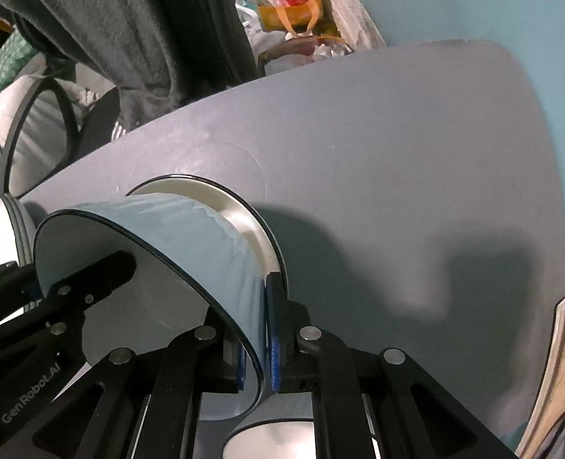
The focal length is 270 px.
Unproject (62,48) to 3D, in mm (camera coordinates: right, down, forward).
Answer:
(-333, -276, 241)

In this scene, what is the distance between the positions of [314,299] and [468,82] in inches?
7.77

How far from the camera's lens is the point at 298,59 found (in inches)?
20.93

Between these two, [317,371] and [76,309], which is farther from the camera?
[76,309]

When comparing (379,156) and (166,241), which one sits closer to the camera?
(166,241)

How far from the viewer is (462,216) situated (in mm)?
157

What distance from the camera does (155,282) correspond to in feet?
0.48

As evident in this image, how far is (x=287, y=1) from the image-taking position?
50.4 centimetres

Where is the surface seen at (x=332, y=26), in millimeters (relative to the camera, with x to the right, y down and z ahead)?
(138, -491, 524)

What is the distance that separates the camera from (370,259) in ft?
0.55

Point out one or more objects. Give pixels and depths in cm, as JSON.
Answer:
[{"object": "blue bowl", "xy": [186, 230], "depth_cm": 9.5}, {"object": "cream bowl", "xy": [238, 209], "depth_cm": 14.4}]

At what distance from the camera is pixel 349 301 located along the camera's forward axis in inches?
6.76

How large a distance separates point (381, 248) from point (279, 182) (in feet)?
0.26

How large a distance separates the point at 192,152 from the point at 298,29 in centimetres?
56.5

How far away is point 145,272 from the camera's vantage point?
5.79 inches

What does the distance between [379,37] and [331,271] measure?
0.48 m

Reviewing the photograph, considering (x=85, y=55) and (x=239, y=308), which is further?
(x=85, y=55)

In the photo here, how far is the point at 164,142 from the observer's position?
18.3 cm
